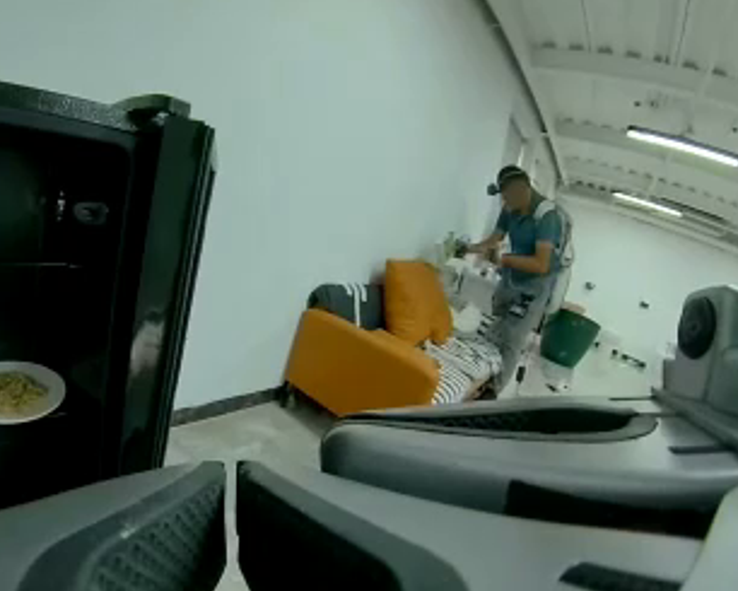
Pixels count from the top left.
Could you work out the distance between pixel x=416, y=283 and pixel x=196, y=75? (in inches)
66.8 in

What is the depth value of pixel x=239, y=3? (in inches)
37.9 in

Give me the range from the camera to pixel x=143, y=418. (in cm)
33.3 cm

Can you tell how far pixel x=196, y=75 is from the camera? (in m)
0.931 m

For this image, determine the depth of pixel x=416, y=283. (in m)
2.309 m

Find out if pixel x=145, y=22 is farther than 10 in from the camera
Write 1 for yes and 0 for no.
1

